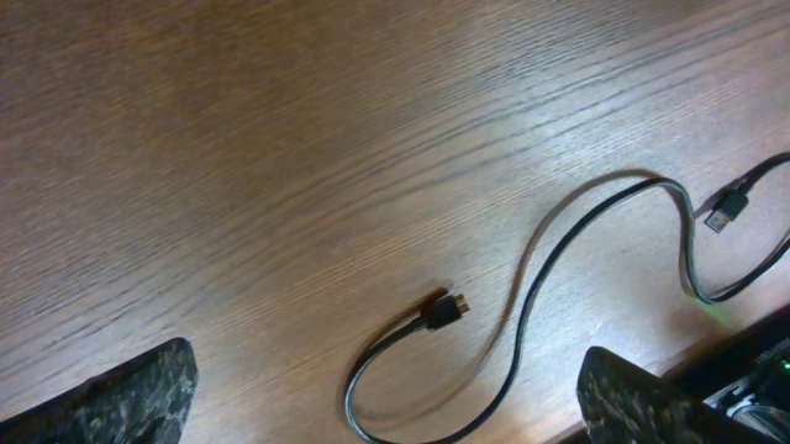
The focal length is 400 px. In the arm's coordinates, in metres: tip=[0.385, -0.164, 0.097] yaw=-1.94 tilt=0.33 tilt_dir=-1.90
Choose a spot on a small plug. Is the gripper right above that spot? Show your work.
Small plug: at (733, 201)
Spot straight below the gripper: (319, 198)
Offset right in the image ≈ 0.294 m
Offset up in the image ≈ -0.034 m
Image right, in the arm's axes = (cos(yaw), sin(yaw)) = (cos(-1.94), sin(-1.94)) = (-0.361, -0.933)
Image up, in the arm's axes = (-sin(yaw), cos(yaw)) = (0.933, -0.361)
Move = offset right × image right + offset up × image up = 0.294 × (-0.361, -0.933) + (-0.034) × (0.933, -0.361) = (-0.138, -0.262) m
New position = tip + move = (0.385, -0.164) + (-0.138, -0.262) = (0.247, -0.426) m
Length of the move = √((-0.138)² + (-0.262)²) = 0.296 m
Lined up (within 0.02 m)? 0.296 ≥ 0.02, so no
